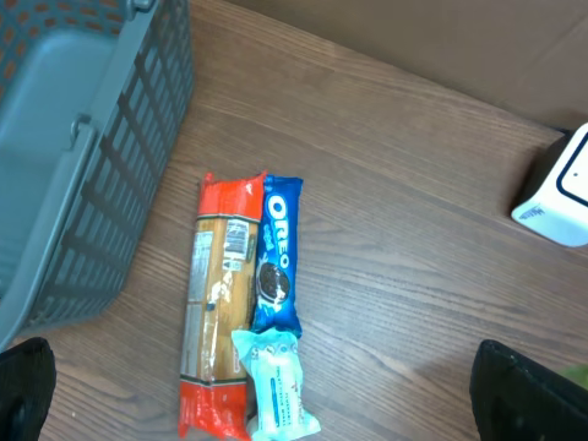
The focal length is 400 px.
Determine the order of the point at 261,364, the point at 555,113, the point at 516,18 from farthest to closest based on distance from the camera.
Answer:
the point at 555,113, the point at 516,18, the point at 261,364

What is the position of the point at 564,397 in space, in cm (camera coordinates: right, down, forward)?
(4.4, 2.9, 6.9)

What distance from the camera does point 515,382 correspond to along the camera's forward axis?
78 millimetres

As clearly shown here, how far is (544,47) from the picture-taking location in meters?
0.48

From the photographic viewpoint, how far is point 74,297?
0.30 meters

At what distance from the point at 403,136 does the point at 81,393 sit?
51.5cm

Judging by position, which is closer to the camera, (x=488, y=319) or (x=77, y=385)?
(x=77, y=385)

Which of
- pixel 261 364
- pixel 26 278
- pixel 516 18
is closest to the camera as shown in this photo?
pixel 26 278

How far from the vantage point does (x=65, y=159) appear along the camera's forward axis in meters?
0.22

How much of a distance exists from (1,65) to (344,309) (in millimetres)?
528

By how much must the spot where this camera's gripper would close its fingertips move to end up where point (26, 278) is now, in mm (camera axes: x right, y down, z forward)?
(-137, -2, 110)

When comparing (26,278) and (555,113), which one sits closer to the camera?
(26,278)

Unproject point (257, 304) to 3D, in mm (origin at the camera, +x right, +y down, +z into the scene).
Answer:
(-42, 95, 451)

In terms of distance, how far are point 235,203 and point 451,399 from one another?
0.34 metres

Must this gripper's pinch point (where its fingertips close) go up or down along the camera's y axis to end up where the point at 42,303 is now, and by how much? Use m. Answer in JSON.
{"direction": "down", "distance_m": 0.022}

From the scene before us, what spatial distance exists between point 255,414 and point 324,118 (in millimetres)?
381

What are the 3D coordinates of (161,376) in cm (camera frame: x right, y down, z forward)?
(-15.4, 18.1, 44.7)

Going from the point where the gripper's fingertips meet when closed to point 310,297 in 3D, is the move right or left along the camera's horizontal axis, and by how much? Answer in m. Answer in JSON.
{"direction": "right", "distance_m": 0.029}

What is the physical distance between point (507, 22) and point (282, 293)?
0.40 meters

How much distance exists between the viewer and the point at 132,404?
1.432ft

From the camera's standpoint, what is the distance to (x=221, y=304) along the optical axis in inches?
16.81

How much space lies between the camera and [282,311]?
44.9cm

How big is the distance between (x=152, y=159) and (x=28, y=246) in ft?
0.69

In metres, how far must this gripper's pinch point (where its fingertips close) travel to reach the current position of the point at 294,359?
0.35

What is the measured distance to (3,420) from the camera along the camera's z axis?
64 millimetres

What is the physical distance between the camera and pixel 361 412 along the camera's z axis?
46.0cm

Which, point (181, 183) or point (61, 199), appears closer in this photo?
point (61, 199)
